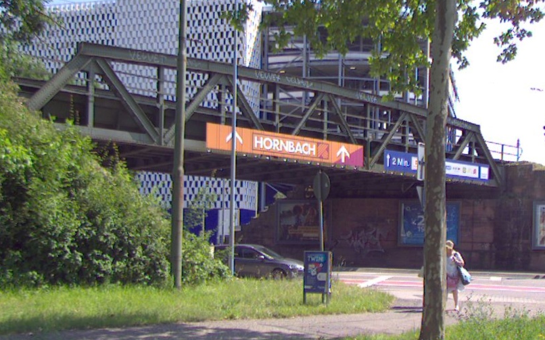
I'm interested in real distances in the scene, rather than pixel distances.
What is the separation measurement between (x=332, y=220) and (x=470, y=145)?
32.7ft

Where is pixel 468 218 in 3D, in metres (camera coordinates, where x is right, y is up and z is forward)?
(12.24, -2.88, 41.02)

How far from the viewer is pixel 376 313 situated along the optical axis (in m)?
13.5

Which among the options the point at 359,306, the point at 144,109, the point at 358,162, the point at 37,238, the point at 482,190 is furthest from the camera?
the point at 482,190

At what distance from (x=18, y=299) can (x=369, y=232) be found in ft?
103

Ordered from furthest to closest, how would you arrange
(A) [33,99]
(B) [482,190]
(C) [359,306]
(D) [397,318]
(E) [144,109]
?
(B) [482,190] > (E) [144,109] > (A) [33,99] > (C) [359,306] > (D) [397,318]

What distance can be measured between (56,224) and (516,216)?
31639 millimetres

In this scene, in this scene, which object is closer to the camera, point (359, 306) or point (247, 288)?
point (359, 306)

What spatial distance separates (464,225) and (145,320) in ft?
108

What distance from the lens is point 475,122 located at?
3974 centimetres

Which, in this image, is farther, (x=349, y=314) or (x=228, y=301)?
(x=228, y=301)

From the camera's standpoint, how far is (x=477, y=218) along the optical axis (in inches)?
1609

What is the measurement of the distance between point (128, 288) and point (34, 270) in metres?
2.03

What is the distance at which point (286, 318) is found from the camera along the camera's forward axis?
40.9 feet

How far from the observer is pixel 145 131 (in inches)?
1082

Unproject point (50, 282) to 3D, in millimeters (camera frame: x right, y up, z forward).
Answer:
(-5123, -2526, 15703)

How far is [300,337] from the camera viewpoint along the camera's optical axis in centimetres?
919

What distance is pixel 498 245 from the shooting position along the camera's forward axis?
40245 mm

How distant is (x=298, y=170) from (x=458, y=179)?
9.23 metres

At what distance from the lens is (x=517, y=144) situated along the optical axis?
42.3m

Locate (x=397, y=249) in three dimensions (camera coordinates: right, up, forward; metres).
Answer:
(8.00, -4.87, 41.99)

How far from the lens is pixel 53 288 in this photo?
14.8 metres

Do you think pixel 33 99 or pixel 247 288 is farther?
pixel 33 99
